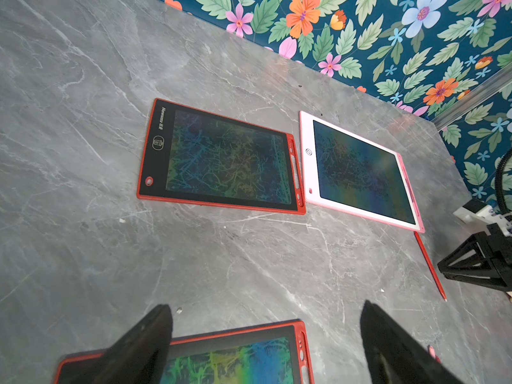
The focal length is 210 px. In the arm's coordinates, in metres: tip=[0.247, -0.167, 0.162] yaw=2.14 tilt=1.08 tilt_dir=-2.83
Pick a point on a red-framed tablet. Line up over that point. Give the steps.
Red-framed tablet: at (237, 358)
Going straight down, the gripper lands at: (207, 324)
Gap right in the image ~ 0.031 m
Gap up in the image ~ -0.027 m
Image right, in the arm's axes = (cos(yaw), sin(yaw)) = (cos(2.14), sin(2.14)) = (-0.539, 0.842)
Image up, in the arm's axes = (-sin(yaw), cos(yaw)) = (-0.842, -0.539)
Move = gap right * image right + gap up * image up = 0.031 * (-0.539, 0.842) + (-0.027) * (-0.842, -0.539) = (0.006, 0.041) m
New position = tip + move = (0.247, -0.167) + (0.006, 0.041) = (0.253, -0.126) m
Length of the move = sqrt(0.006**2 + 0.041**2) = 0.041 m
Lined up before the move (within 0.02 m)? 0.041 >= 0.02, so no
